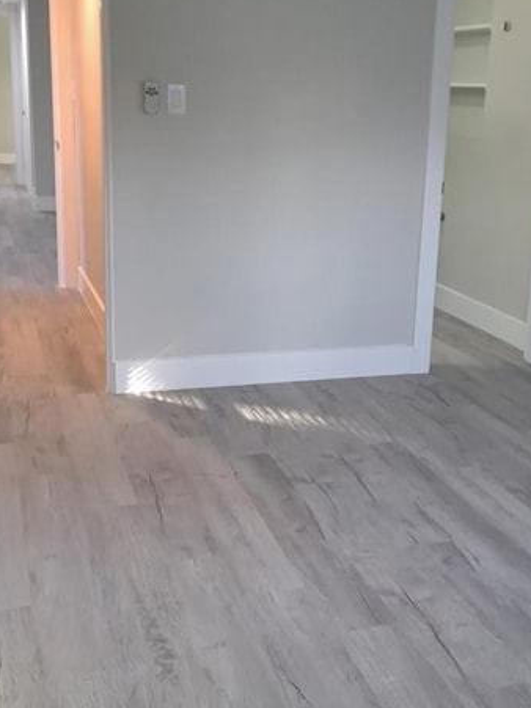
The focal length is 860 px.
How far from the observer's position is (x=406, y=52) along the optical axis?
3.89 m

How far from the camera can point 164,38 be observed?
361cm

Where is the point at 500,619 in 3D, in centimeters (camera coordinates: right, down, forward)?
(64, 72, 233)

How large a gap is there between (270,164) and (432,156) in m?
0.80

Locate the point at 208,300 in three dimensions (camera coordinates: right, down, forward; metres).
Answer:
(-0.26, -0.25, 3.99)

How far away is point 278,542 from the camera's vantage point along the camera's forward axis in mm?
2710

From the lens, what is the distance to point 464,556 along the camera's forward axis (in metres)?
2.64

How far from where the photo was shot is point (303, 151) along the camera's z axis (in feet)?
12.8

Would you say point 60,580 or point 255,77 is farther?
point 255,77

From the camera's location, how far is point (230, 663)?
84.3 inches

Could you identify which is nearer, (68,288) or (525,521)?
(525,521)

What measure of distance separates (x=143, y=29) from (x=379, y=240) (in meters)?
1.44

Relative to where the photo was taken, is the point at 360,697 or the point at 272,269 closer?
the point at 360,697

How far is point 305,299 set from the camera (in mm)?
4122

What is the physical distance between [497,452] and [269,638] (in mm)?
1532

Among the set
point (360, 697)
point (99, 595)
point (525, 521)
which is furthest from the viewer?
point (525, 521)

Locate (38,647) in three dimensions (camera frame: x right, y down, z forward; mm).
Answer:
(-555, 722, 2190)

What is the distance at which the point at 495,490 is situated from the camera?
3.09 metres

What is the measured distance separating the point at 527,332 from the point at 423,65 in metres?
1.64

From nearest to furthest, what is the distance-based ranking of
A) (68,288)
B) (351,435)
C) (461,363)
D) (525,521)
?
(525,521), (351,435), (461,363), (68,288)

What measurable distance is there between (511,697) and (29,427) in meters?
2.22

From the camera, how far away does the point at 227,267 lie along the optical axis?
13.0ft

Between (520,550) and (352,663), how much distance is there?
2.65 feet
